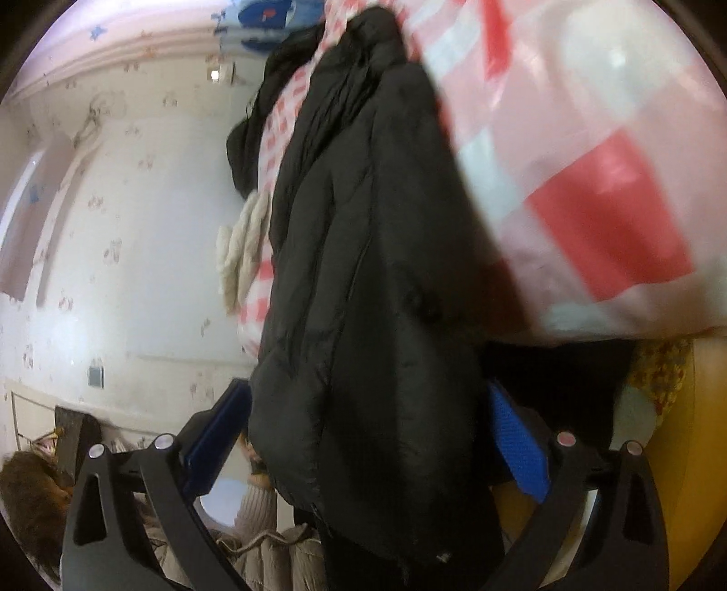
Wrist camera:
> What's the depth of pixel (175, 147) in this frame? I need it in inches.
Around 41.8in.
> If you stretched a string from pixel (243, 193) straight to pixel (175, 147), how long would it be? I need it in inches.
Just about 24.4in.
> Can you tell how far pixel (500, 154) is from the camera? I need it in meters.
Roughly 0.093m.
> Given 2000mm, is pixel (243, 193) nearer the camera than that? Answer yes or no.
Yes
